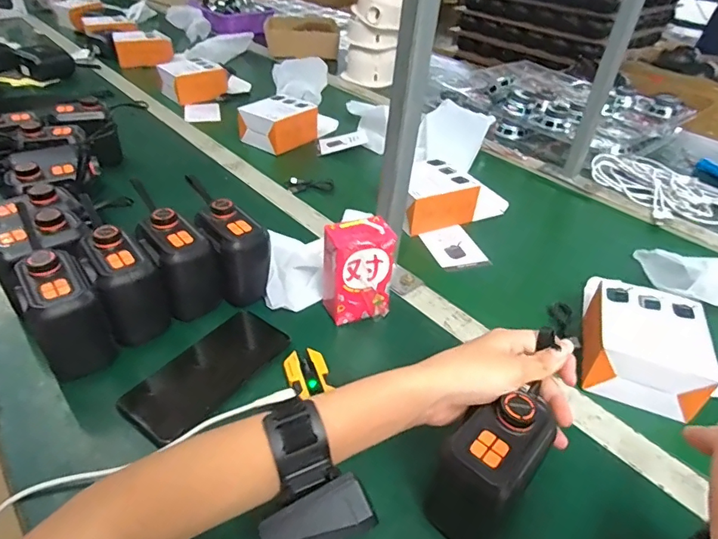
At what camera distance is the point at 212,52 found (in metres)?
1.24

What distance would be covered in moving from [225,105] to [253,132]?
0.27 metres

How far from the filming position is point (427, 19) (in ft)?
1.38

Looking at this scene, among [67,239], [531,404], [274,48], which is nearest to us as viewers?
[531,404]

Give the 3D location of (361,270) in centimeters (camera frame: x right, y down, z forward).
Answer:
(0.2, 0.2, 48.3)

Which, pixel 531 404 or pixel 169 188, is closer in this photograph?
pixel 531 404

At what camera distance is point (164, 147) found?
38.09 inches

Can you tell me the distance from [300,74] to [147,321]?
76.1 cm

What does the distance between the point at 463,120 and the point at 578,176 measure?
224 millimetres

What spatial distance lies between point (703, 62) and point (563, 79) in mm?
999

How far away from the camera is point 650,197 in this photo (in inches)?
30.60

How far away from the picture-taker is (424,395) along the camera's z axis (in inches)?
12.69

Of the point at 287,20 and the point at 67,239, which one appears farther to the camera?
the point at 287,20

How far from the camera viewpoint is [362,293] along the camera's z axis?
0.50 meters

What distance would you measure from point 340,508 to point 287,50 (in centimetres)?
137.8

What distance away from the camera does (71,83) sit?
42.67 inches

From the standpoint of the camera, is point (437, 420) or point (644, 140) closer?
point (437, 420)

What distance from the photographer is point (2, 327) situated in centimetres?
49.3

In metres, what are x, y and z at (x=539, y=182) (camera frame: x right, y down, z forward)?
(0.338, -0.163, 0.882)

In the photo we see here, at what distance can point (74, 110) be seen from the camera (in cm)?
72.4

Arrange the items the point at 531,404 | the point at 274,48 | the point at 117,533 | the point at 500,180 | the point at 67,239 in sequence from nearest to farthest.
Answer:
the point at 117,533 → the point at 531,404 → the point at 67,239 → the point at 500,180 → the point at 274,48

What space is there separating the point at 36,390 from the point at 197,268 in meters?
0.18

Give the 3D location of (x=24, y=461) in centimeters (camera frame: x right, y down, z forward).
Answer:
(-27.9, 16.0, 39.4)
